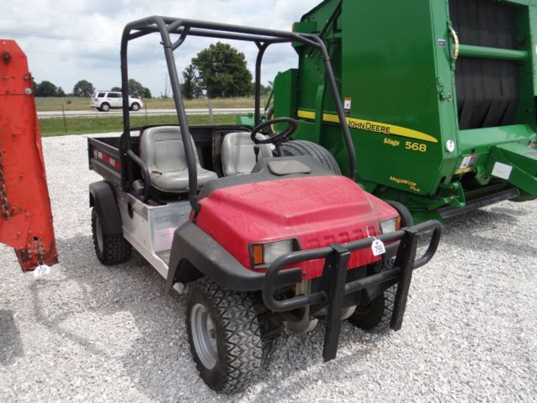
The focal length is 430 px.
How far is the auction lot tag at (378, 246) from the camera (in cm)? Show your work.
Endpoints: (376, 238), (376, 256)
Actual size ≈ 8.2 cm
Size in the image = 256 − 238 = 18 px
Depth = focal length × actual size / size in the image = 430 × 8.2 / 18 = 195.9 cm
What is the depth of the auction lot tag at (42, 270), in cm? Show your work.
Endpoints: (33, 272), (50, 269)
Actual size ≈ 10.0 cm
Size in the image = √((50 − 33)² + (272 − 269)²) = 17 px
Depth = focal length × actual size / size in the image = 430 × 10.0 / 17 = 252.9 cm
